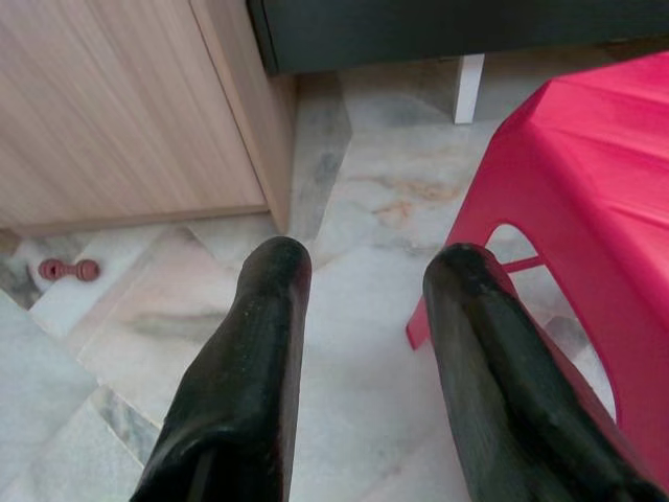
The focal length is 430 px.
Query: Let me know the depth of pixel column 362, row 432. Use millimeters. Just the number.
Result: 599
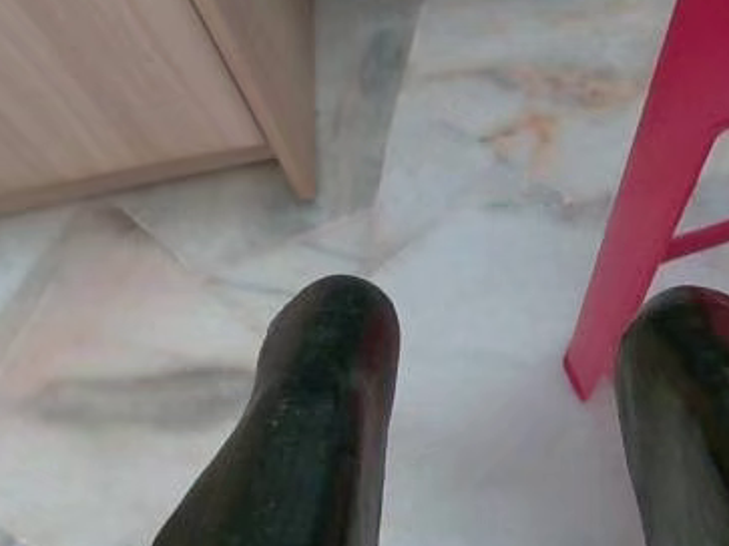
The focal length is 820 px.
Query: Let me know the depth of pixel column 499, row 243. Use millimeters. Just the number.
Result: 725
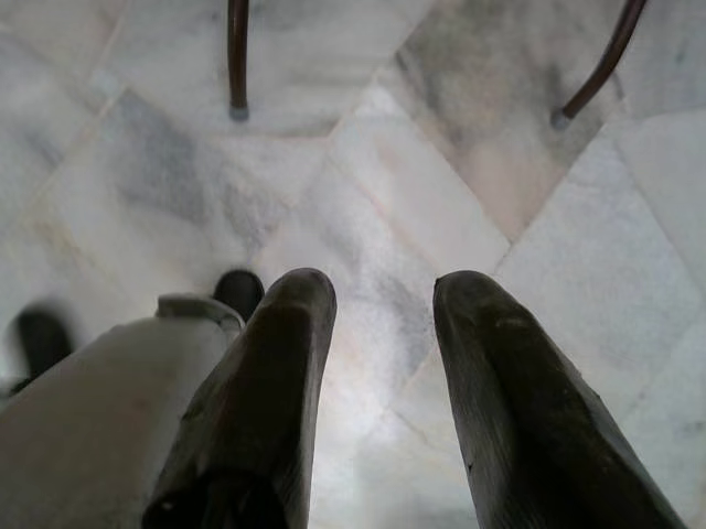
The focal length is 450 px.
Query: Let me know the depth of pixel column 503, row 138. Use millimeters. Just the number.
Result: 666
